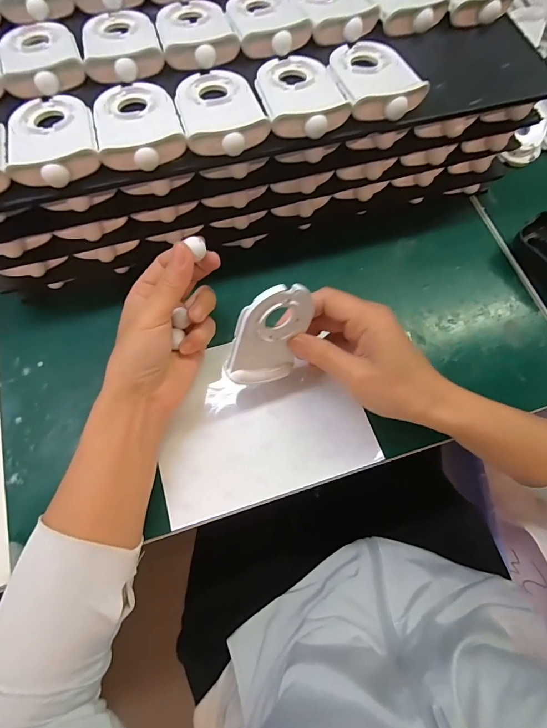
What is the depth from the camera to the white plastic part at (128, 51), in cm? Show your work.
Edges: (83, 52), (163, 52)
Actual size across the line of sight ≈ 6.2 cm
Apparent size = 163 - 83 = 80 px
Focal length ≈ 370 px
Distance from the camera = focal length × actual size / apparent size = 370 × 6.2 / 80 = 28.7 cm
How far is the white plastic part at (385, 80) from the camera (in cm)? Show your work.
Edges: (336, 82), (428, 82)
Actual size across the line of sight ≈ 7.0 cm
Apparent size = 428 - 336 = 92 px
Distance from the camera = focal length × actual size / apparent size = 370 × 7.0 / 92 = 28.2 cm
